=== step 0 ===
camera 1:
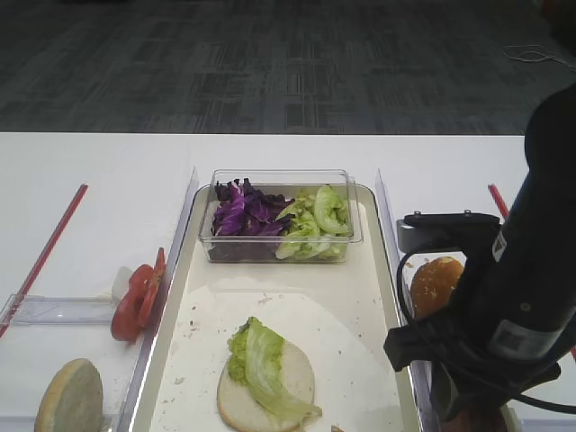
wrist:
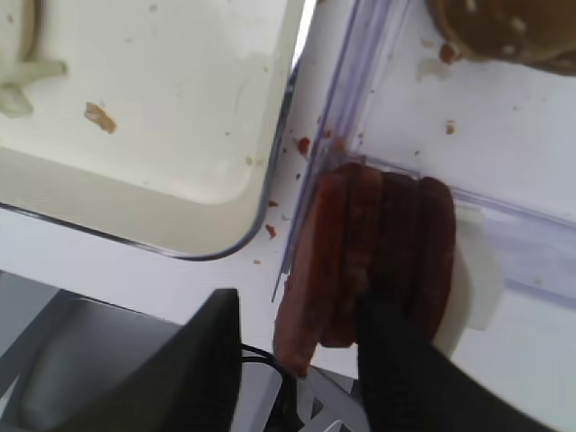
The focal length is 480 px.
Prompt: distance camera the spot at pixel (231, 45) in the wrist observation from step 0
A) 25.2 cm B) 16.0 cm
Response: B

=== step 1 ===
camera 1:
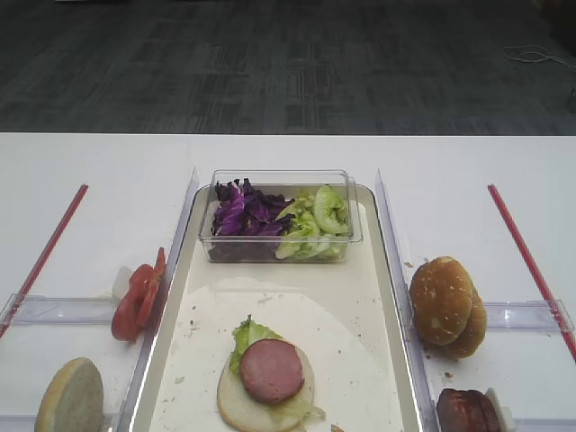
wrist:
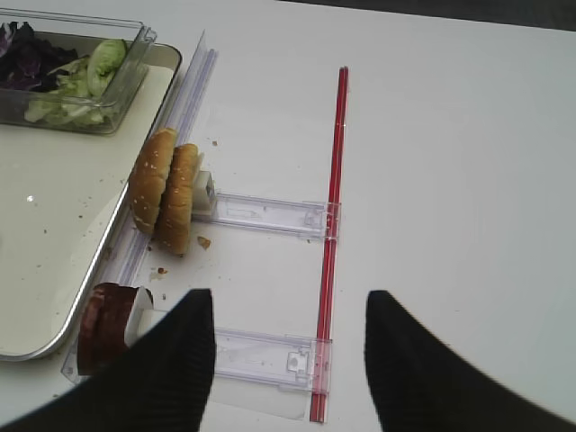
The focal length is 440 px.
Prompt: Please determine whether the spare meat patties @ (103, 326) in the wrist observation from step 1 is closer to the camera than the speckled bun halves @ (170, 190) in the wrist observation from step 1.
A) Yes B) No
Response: A

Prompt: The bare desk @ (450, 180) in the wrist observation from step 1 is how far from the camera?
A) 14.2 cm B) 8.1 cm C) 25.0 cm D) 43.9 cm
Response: D

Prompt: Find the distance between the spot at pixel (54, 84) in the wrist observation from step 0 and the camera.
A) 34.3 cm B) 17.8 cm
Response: B

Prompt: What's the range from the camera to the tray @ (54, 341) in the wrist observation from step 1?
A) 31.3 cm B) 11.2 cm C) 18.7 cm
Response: A

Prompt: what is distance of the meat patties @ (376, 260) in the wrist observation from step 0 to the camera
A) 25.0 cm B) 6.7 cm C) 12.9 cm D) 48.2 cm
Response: C

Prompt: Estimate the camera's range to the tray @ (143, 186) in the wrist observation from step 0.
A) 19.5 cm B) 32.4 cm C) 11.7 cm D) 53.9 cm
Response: A

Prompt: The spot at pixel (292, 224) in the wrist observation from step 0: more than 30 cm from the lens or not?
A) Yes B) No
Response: B

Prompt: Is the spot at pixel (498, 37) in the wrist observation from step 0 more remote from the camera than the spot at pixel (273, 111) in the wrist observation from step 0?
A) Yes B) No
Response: B

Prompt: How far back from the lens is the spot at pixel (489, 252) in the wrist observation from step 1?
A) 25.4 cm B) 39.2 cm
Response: B

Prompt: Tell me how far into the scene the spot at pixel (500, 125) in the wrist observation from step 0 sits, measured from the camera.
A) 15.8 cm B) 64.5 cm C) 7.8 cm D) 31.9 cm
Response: A

